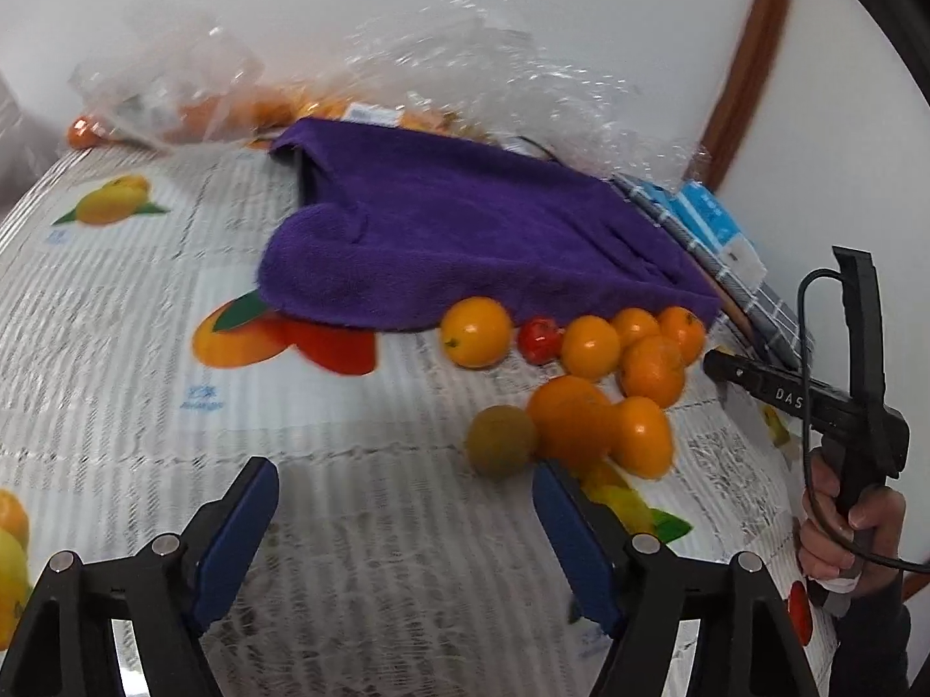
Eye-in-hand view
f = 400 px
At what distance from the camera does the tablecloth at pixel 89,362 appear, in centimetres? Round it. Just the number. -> 13
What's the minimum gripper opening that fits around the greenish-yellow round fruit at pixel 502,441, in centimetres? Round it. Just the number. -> 3
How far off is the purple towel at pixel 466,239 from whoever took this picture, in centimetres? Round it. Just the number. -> 26
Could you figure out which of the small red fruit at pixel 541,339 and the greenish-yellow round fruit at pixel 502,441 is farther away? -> small red fruit
